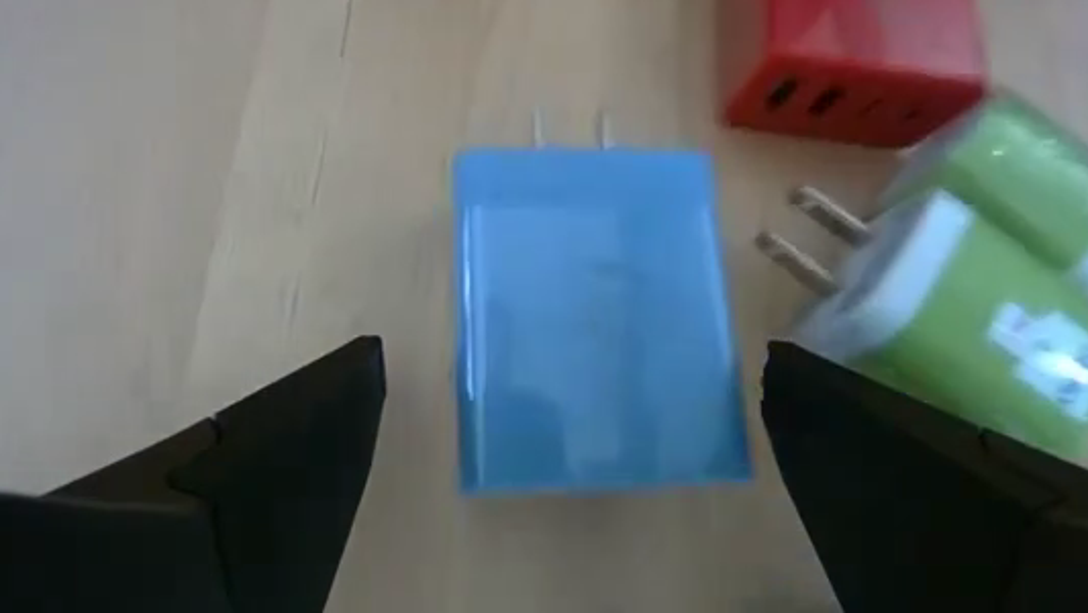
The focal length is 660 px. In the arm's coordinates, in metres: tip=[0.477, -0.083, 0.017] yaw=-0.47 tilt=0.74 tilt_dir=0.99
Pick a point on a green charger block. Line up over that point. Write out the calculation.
Green charger block: pixel (1070, 205)
Where the gripper would land: (552, 388)
Gap right in the image ≈ 0.087 m
Gap up in the image ≈ 0.027 m
Image right, in the arm's axes = (cos(yaw), sin(yaw)) = (cos(-0.47), sin(-0.47)) = (0.892, -0.453)
Image up, in the arm's axes = (-sin(yaw), cos(yaw)) = (0.453, 0.892)
Move = gap right · image right + gap up · image up = 0.087 · (0.892, -0.453) + 0.027 · (0.453, 0.892) = (0.090, -0.015) m
Goal = tip + move = (0.477, -0.083) + (0.090, -0.015) = (0.567, -0.098) m
Length of the move = √(0.090² + (-0.015)²) = 0.091 m
Lined up before moving (within 0.02 m)? 0.091 ≥ 0.02, so no
